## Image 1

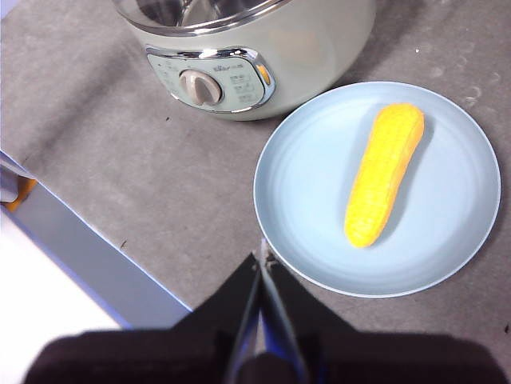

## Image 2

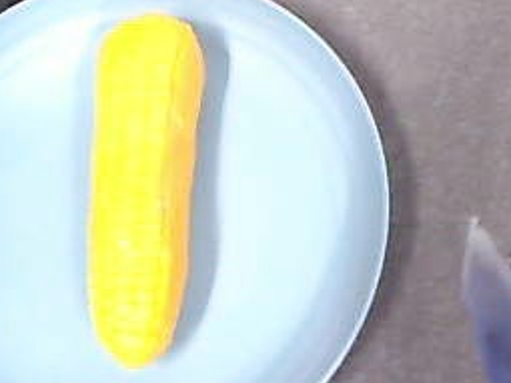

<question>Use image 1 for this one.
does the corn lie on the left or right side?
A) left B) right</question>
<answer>B)</answer>
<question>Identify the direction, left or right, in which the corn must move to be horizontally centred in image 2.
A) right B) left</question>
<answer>A)</answer>
